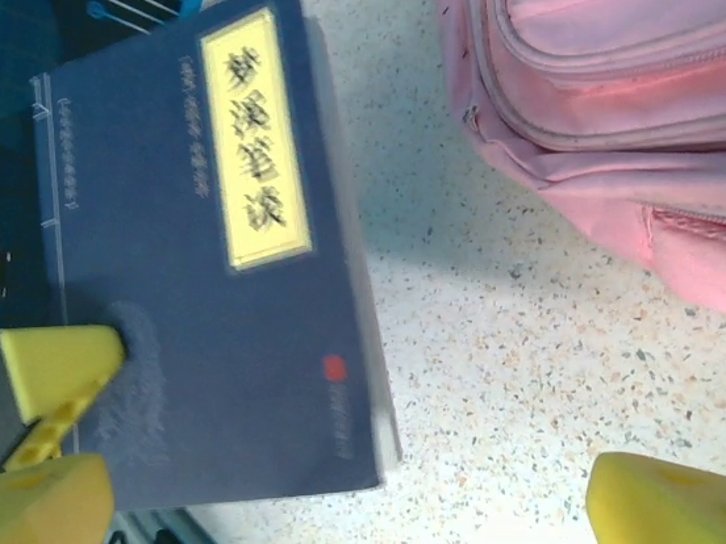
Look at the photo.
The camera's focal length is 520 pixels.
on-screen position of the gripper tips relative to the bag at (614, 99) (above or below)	below
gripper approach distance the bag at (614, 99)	0.131 meters
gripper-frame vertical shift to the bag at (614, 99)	0.052 meters up
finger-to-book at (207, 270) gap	0.110 meters
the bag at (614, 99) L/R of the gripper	right
